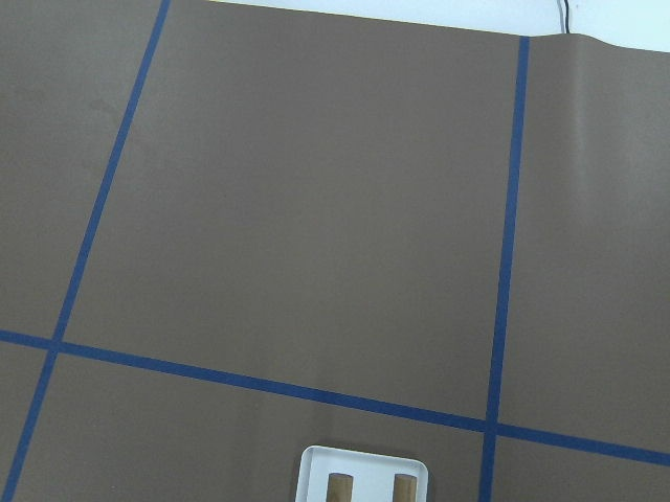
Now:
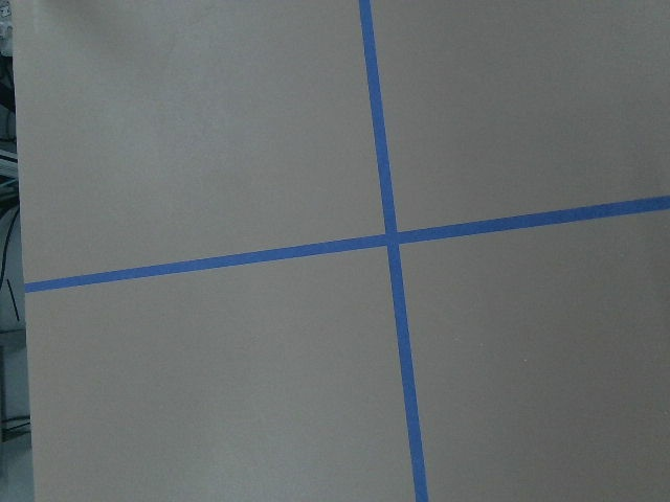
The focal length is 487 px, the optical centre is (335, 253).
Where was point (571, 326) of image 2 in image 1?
[157, 466]
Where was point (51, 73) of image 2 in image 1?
out of view
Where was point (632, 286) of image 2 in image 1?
[214, 445]
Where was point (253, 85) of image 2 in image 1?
[5, 176]
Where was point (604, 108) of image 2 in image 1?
[248, 296]
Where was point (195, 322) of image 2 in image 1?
out of view
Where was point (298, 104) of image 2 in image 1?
[33, 206]
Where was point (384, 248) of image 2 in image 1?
[45, 351]
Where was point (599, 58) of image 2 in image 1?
[259, 257]
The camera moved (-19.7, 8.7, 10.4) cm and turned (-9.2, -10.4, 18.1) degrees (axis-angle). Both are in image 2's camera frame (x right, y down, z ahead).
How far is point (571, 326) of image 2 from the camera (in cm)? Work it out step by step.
Same point in image 1: (157, 466)
Lens distortion: small
With the camera's turn undone = (157, 466) rotated by (9.2, 10.4, -18.1) degrees = (313, 400)
Shift in x = 313 - 571 = -258 px
Pixels from centre = 313 - 335 = -22 px
Depth = (focal length · move right - pixels from centre · move ahead) / shift = (487 · (-19.7) - (-22) · 10.4) / (-258) = (-9593.9 - (-228.8)) / (-258) = -9365.1 / (-258) = 36.3 cm
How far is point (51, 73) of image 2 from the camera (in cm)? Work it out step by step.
Same point in image 1: out of view, so can't triangulate
Estimated depth ≈ 51.6 cm
